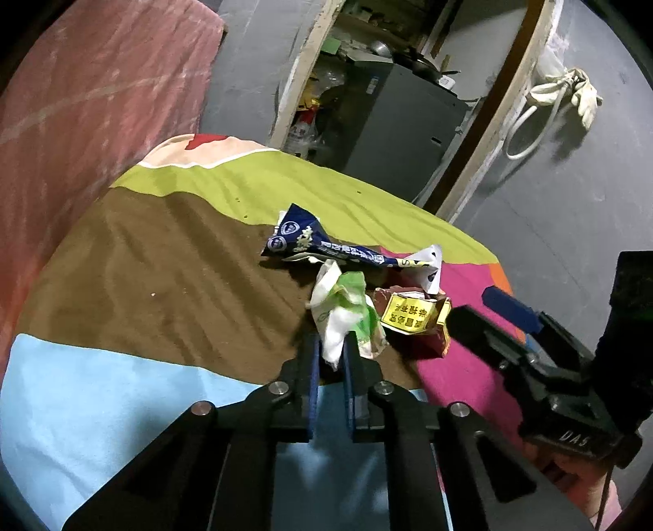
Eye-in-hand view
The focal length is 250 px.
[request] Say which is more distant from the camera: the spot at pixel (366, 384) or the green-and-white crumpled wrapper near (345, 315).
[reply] the green-and-white crumpled wrapper near (345, 315)
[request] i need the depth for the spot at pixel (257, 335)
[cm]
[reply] about 12.3 cm
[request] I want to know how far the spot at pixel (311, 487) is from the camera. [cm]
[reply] about 7.8 cm
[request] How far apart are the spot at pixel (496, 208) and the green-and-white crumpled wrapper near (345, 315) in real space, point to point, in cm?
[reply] about 99.2 cm
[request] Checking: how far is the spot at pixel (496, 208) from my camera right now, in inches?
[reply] about 31.5 in
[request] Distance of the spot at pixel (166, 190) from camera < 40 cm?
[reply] yes
